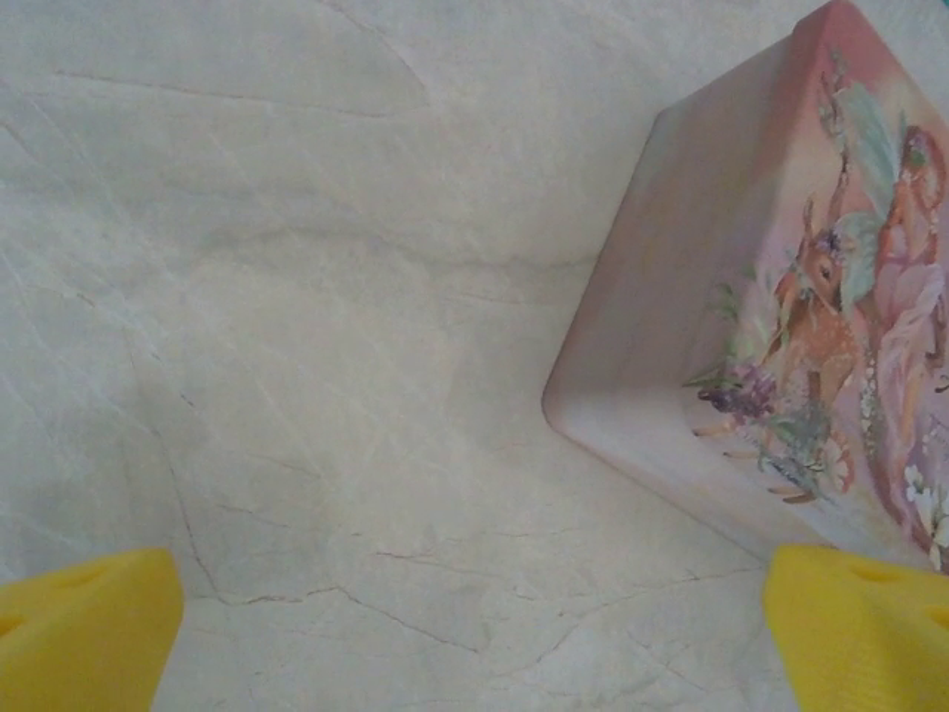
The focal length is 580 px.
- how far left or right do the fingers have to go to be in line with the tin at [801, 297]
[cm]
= 10.2 to the right
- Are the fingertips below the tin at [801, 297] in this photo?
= yes
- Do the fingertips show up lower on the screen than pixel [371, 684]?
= no
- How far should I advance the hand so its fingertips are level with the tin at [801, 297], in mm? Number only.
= 99
